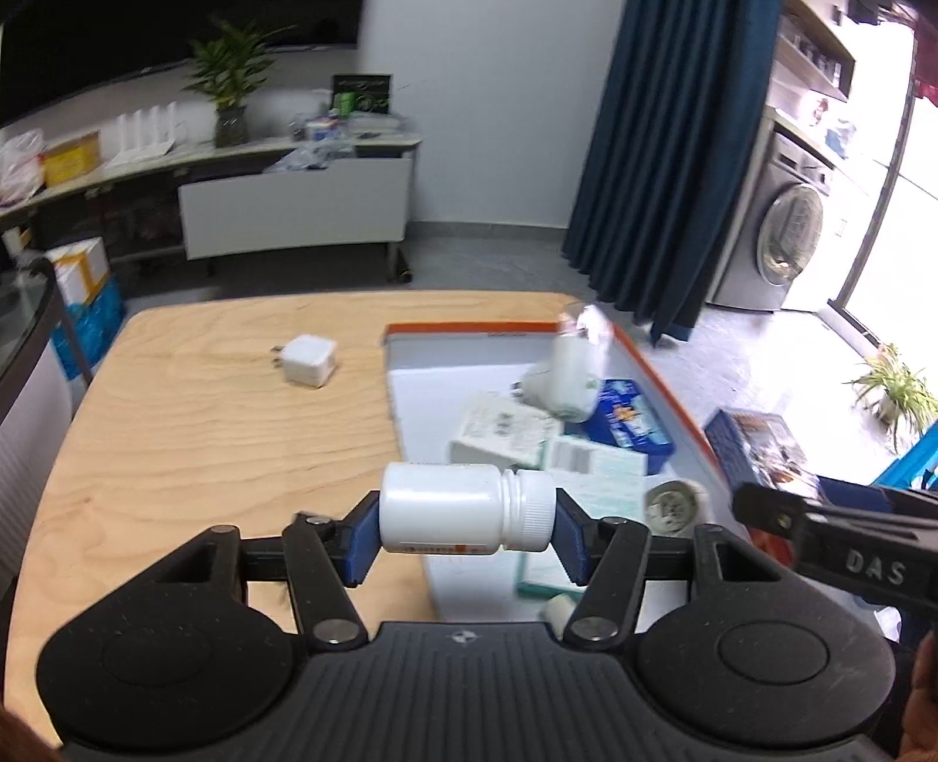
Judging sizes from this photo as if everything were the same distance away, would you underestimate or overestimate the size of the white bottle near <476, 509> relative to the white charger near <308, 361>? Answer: Overestimate.
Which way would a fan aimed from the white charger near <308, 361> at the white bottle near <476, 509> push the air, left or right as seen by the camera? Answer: Right.
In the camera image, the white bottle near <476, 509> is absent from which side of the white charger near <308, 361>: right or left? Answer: Left.
